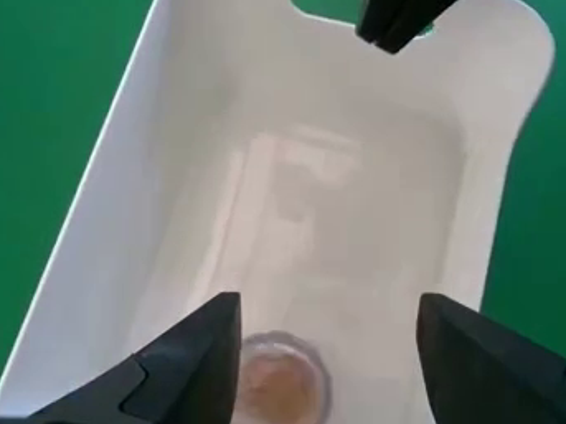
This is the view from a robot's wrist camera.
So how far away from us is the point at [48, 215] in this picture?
0.251 metres, roughly.
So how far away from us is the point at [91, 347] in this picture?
0.197 metres, roughly.
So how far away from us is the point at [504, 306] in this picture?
0.235 metres, roughly.
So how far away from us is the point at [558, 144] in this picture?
0.256 metres, roughly.
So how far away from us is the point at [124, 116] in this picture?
0.181 metres, roughly.
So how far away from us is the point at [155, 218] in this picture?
0.241 metres, roughly.
